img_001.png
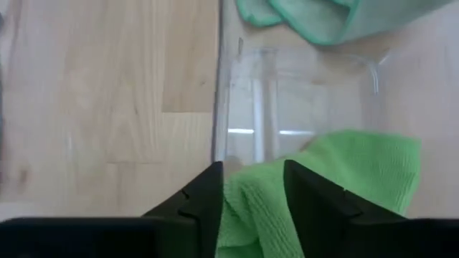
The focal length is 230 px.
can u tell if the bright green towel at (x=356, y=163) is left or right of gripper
Right
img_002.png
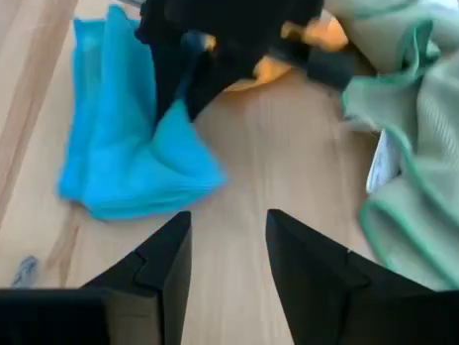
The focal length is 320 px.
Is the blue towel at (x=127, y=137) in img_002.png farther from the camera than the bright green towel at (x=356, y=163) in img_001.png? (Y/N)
Y
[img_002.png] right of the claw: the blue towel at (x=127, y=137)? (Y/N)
N
